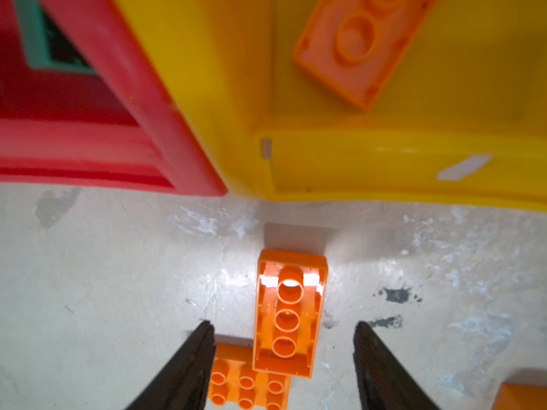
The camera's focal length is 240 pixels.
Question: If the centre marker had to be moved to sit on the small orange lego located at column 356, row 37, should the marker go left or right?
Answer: Right.

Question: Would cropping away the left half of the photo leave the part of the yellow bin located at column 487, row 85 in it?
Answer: Yes.

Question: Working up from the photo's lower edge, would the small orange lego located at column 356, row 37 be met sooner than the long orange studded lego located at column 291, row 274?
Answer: No.

